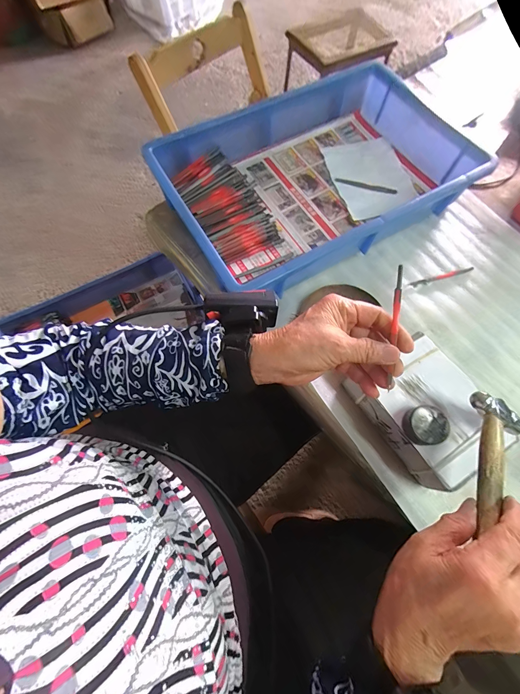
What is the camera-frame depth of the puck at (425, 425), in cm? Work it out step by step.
Edge pixels: (401, 425), (450, 425)
Real size across the view ≈ 4.9 cm
Size in pixels = 450 - 401 = 49 px
Focal length ≈ 300 px
Depth = focal length × real size / size in pixels = 300 × 4.9 / 49 = 30.0 cm
